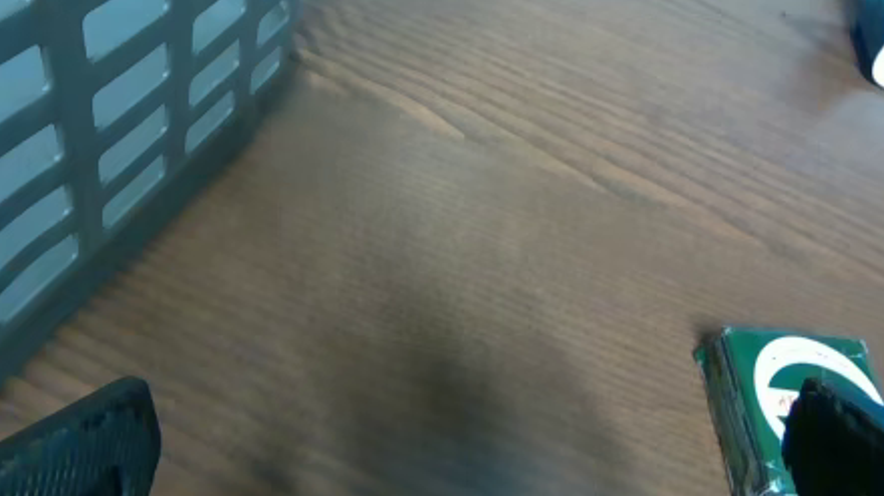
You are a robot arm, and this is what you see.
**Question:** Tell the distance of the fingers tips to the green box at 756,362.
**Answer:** The fingertips are 0.189 meters from the green box at 756,362.

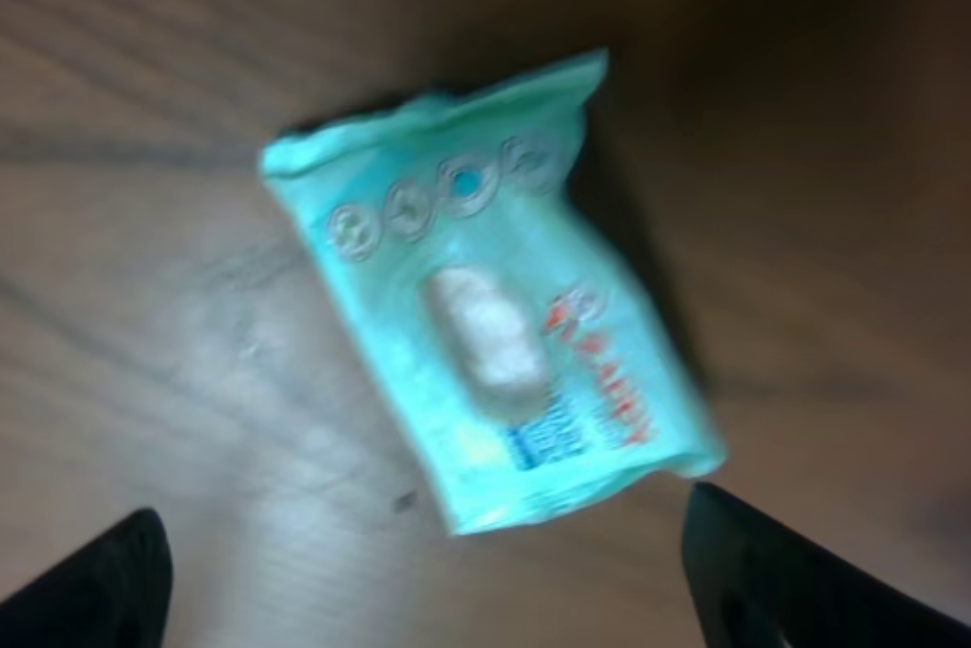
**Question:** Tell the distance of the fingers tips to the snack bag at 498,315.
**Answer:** The fingertips are 0.071 meters from the snack bag at 498,315.

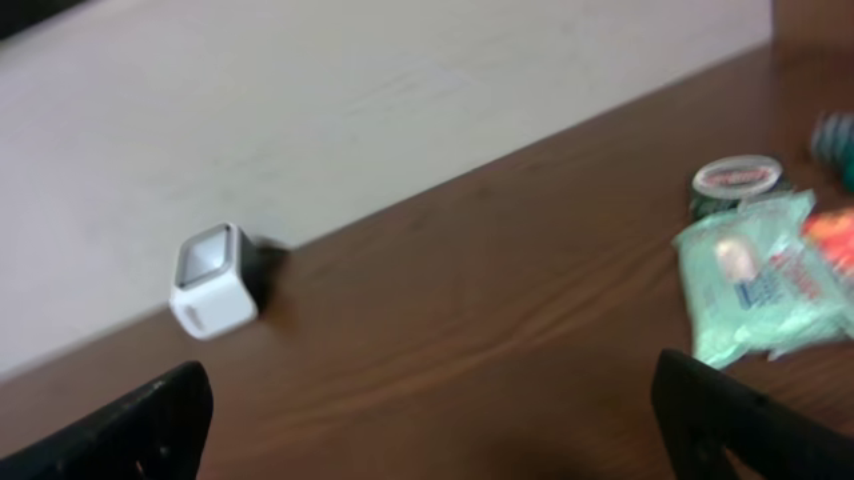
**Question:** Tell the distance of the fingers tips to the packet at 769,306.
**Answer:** The fingertips are 0.241 meters from the packet at 769,306.

